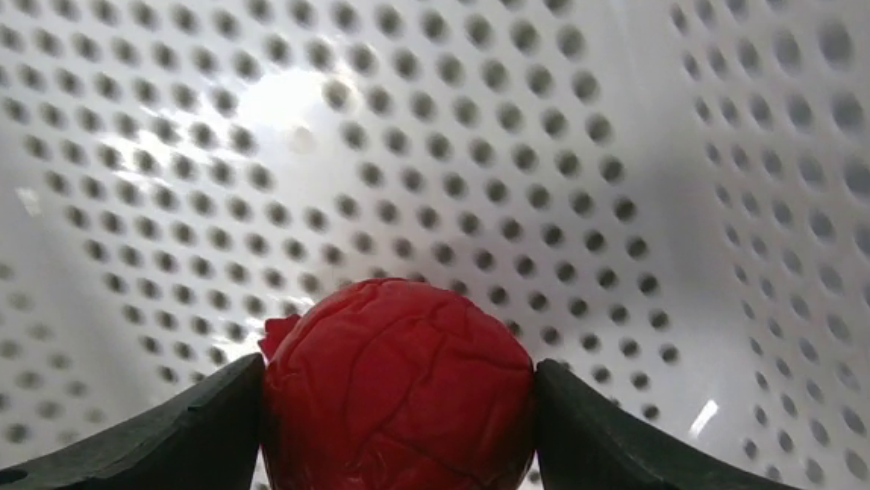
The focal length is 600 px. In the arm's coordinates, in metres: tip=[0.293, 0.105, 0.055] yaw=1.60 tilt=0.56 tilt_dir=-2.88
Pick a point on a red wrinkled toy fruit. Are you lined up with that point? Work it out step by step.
Red wrinkled toy fruit: pixel (399, 416)
Where the gripper would land: (396, 372)
Error right in the image ≈ 0.006 m
Error up in the image ≈ 0.005 m (measured parallel to the ground, though from here the point appears below the landing spot)
Image right, in the arm's axes = (cos(yaw), sin(yaw)) = (cos(1.60), sin(1.60)) = (-0.029, 1.000)
Image up, in the arm's axes = (-sin(yaw), cos(yaw)) = (-1.000, -0.029)
Move = error right × image right + error up × image up = 0.006 × (-0.029, 1.000) + 0.005 × (-1.000, -0.029) = (-0.005, 0.006) m
Goal = tip + move = (0.293, 0.105) + (-0.005, 0.006) = (0.288, 0.111) m
Distance to move = √((-0.005)² + 0.006²) = 0.008 m
Lined up (within 0.02 m)? 0.008 < 0.02, so yes
